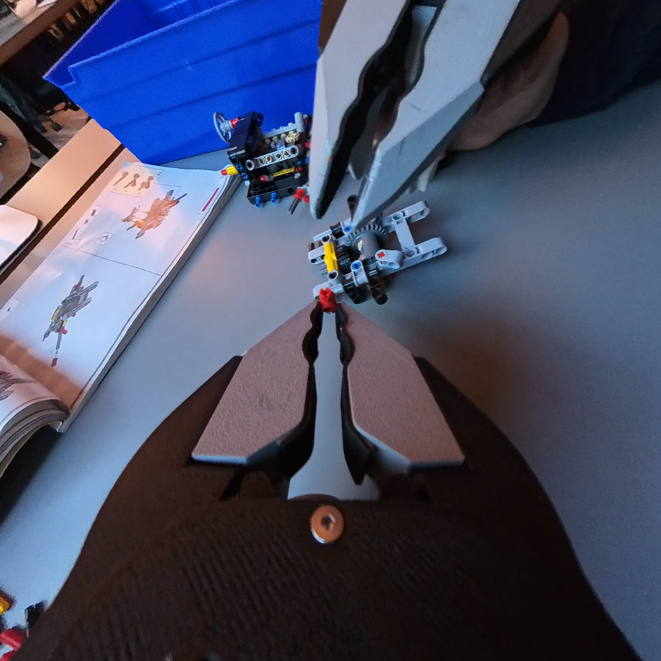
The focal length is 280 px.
The larger black assembly near column 271, row 161 lies at roughly 232 mm from the camera.
The camera is separated from the small grey gear assembly near column 371, row 250 by 173 mm.
The range from the camera to the small red pin near column 327, row 298 is 132 mm.
From the camera's viewpoint, the closer of the open instruction booklet near column 106, row 269 and the surface at column 188, row 34 is the surface at column 188, row 34.
